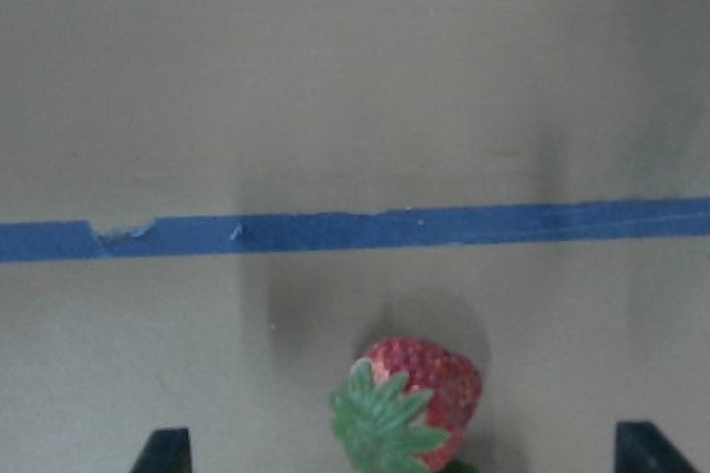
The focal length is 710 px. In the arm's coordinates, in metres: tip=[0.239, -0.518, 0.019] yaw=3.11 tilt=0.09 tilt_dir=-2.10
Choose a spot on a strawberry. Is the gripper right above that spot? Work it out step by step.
Strawberry: pixel (405, 405)
Spot straight below the gripper: (398, 442)
Offset right in the image ≈ 0.001 m
Offset up in the image ≈ 0.010 m
Image right, in the arm's axes = (cos(yaw), sin(yaw)) = (cos(3.11), sin(3.11)) = (-1.000, 0.032)
Image up, in the arm's axes = (-sin(yaw), cos(yaw)) = (-0.032, -1.000)
Move = offset right * image right + offset up * image up = 0.001 * (-1.000, 0.032) + 0.010 * (-0.032, -1.000) = (-0.001, -0.010) m
Goal = tip + move = (0.239, -0.518) + (-0.001, -0.010) = (0.238, -0.528) m
Distance to move = sqrt((-0.001)^2 + (-0.010)^2) = 0.010 m
Lined up (within 0.02 m)? 0.010 < 0.02, so yes
